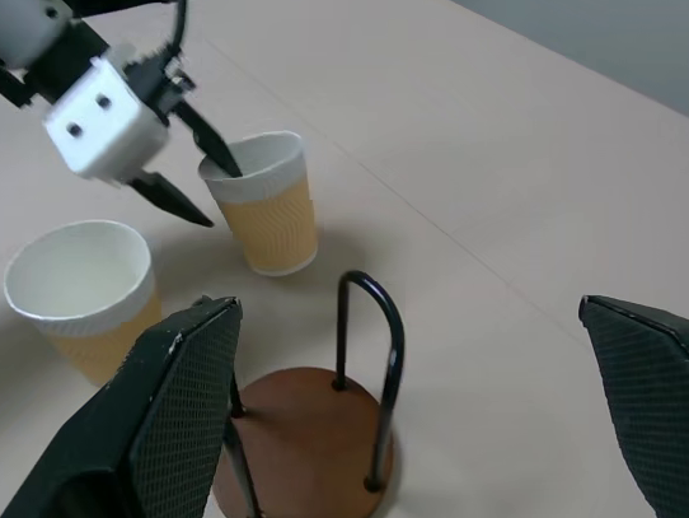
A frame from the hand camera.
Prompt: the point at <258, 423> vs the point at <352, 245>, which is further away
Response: the point at <352, 245>

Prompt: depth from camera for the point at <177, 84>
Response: 10.3in

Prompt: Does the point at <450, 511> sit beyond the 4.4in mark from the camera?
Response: yes

